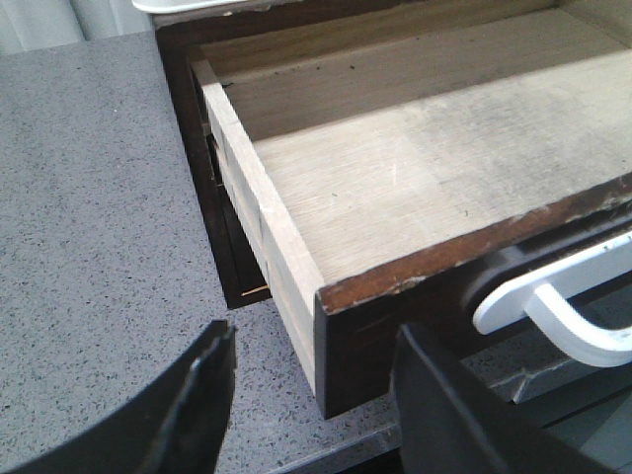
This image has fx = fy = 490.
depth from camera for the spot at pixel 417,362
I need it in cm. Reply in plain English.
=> About 9.8 centimetres from the camera.
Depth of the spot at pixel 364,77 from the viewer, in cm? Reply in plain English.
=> Roughly 33.6 centimetres from the viewpoint.
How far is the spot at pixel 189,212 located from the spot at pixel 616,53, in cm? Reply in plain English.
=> I'd say 35.6 centimetres.
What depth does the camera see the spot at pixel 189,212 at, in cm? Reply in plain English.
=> Roughly 43.1 centimetres from the viewpoint.
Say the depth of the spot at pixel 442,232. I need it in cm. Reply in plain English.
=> It's about 24.7 centimetres away.
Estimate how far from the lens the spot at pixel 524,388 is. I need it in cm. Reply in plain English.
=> About 32.4 centimetres.
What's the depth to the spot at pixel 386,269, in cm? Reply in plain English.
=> 14.1 centimetres, roughly.
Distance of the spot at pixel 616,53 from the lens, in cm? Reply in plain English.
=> The camera is 35.2 centimetres from the spot at pixel 616,53.
